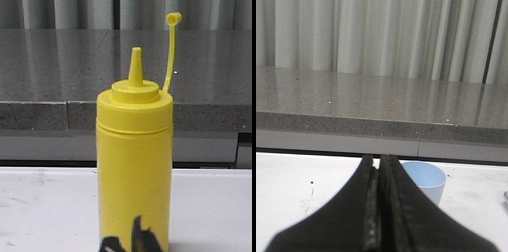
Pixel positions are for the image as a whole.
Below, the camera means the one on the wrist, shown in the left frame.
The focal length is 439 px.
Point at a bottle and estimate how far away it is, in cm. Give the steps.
Pixel: (134, 167)
Opposite edges: (96, 130), (172, 134)
Size in the image = √((172 - 96)² + (134 - 130)²) = 76 px
True size ≈ 6.0 cm
Distance = focal length · true size / size in the image = 439 · 6.0 / 76 = 34.7 cm
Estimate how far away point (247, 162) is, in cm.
59.6
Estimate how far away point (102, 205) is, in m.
0.368
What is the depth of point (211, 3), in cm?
112.1
